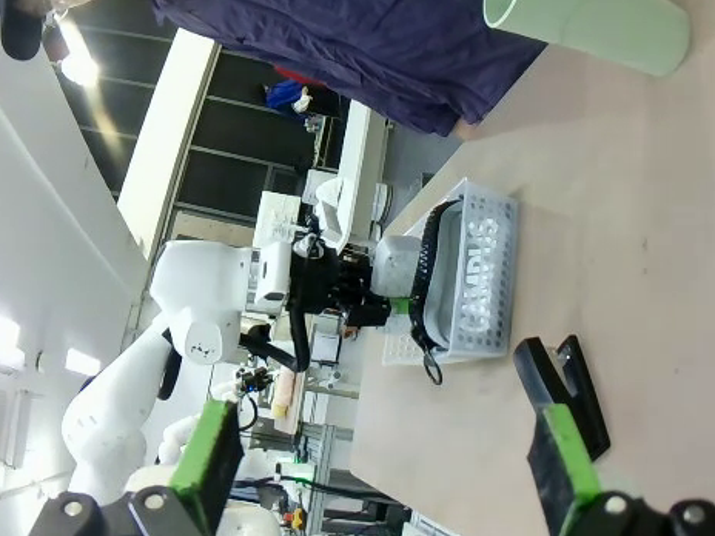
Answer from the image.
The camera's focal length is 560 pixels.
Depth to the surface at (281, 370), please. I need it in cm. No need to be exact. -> About 262 cm.
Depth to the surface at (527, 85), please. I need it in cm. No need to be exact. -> About 68 cm.
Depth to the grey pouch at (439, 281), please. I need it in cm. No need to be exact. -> About 65 cm.
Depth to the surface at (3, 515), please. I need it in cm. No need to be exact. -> About 274 cm.
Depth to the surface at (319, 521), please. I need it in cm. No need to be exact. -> About 228 cm.
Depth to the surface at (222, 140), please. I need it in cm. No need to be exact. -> About 637 cm.
